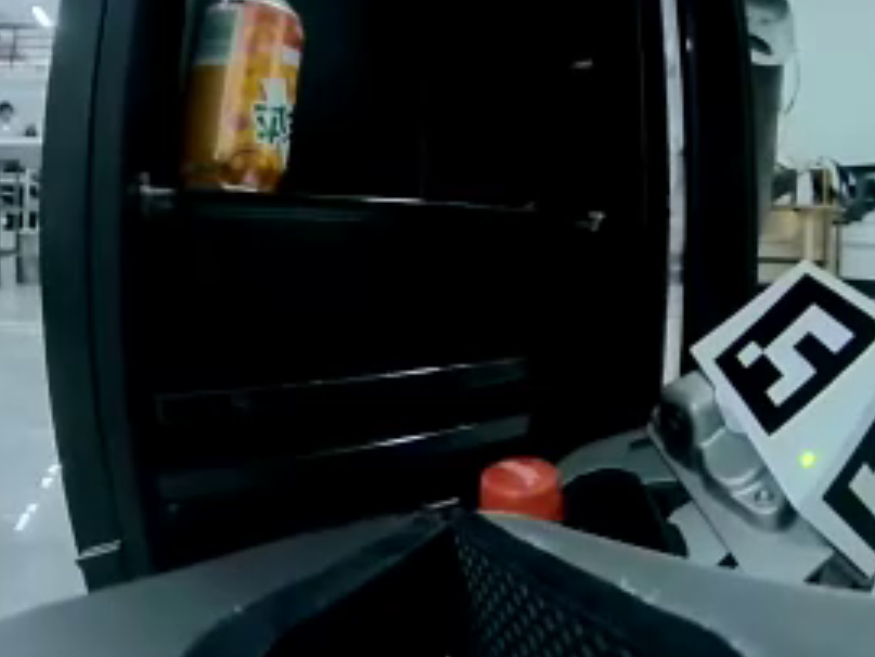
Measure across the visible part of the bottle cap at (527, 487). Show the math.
True size ≈ 3.0 cm
Edges: (479, 487), (561, 487)
Size in the image = 561 − 479 = 82 px
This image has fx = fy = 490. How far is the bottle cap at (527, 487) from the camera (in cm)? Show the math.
Depth = focal length × true size / size in the image = 490 × 3.0 / 82 = 17.9 cm
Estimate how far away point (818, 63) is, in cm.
256.6
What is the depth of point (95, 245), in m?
0.164
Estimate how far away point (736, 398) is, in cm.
16.3
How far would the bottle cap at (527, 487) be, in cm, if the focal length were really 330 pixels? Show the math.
Depth = focal length × true size / size in the image = 330 × 3.0 / 82 = 12.1 cm
